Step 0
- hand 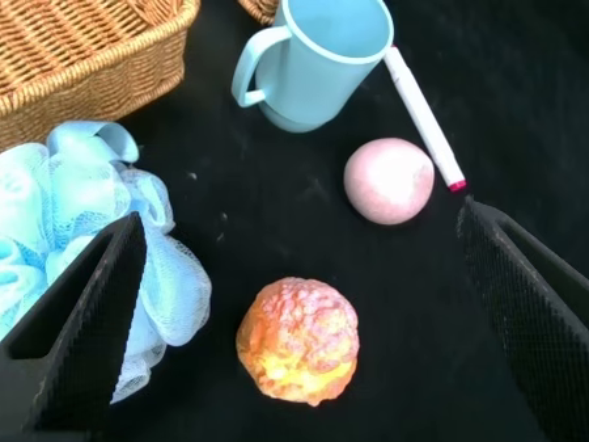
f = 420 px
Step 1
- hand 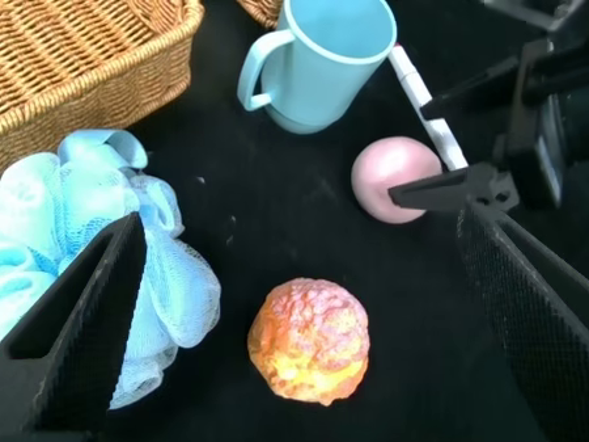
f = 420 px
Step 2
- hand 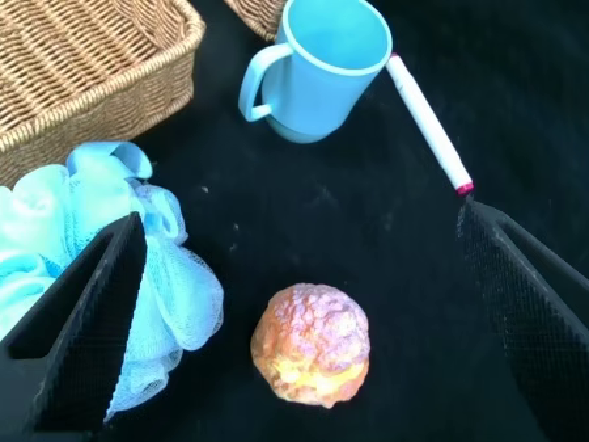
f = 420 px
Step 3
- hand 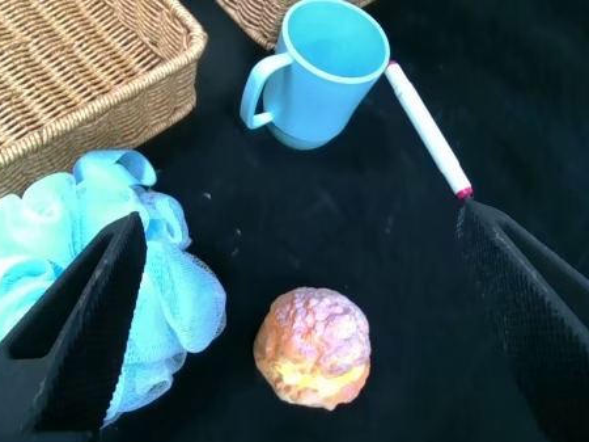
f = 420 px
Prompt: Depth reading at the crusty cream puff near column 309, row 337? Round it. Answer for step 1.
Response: As far as I can tell, the crusty cream puff near column 309, row 337 is 9 inches from the camera.

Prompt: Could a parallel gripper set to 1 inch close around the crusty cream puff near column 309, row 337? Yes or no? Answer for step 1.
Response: no

